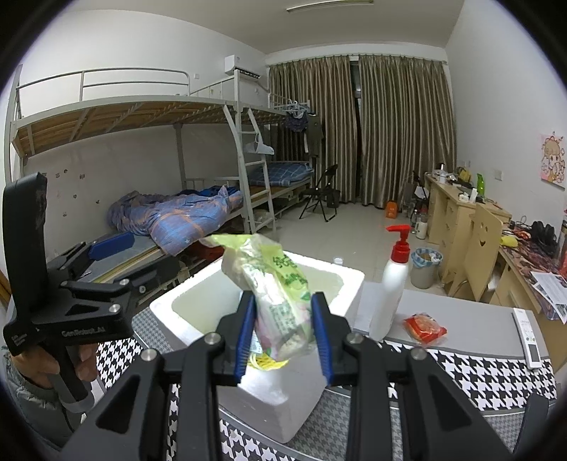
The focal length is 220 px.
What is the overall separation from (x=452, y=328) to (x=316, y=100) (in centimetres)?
389.2

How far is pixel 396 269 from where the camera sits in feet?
0.89

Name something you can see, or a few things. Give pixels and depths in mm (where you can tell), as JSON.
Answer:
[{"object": "white remote", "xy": [528, 336]}, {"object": "green plastic packet", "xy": [279, 287], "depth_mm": 110}, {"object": "red snack packet", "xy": [423, 327], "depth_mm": 300}]

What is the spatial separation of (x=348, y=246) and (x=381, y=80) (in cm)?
281.9

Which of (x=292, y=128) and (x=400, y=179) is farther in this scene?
(x=400, y=179)

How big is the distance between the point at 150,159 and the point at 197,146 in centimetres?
73.4

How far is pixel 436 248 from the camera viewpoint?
201.6cm

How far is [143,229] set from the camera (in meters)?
1.43

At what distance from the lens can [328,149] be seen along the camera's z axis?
3.47 m

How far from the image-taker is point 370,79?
2.59 m

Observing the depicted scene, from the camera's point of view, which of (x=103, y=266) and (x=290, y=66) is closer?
(x=103, y=266)

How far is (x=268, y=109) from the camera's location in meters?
2.18

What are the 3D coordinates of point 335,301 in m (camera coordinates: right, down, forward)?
(0.048, 0.057, 0.196)

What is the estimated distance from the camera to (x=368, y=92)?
2.73 meters

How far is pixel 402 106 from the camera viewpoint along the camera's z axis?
2575 millimetres

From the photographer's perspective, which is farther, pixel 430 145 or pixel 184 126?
pixel 430 145

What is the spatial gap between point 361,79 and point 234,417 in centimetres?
401.5

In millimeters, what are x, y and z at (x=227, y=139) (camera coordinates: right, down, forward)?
(-848, -1525, 2935)
